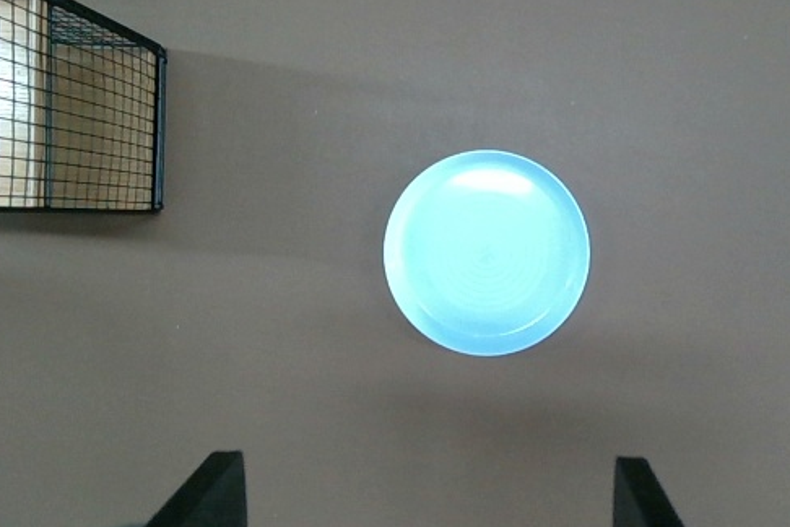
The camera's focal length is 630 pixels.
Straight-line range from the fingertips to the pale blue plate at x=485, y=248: 42.1 cm.
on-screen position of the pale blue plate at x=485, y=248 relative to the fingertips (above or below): Above.
